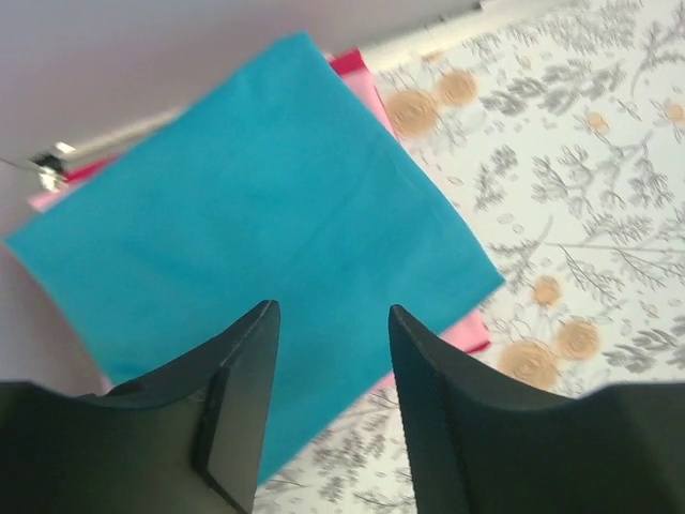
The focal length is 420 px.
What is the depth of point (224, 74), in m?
0.31
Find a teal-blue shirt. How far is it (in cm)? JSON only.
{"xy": [257, 236], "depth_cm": 24.6}
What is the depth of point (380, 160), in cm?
25.3
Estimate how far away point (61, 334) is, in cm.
29.9
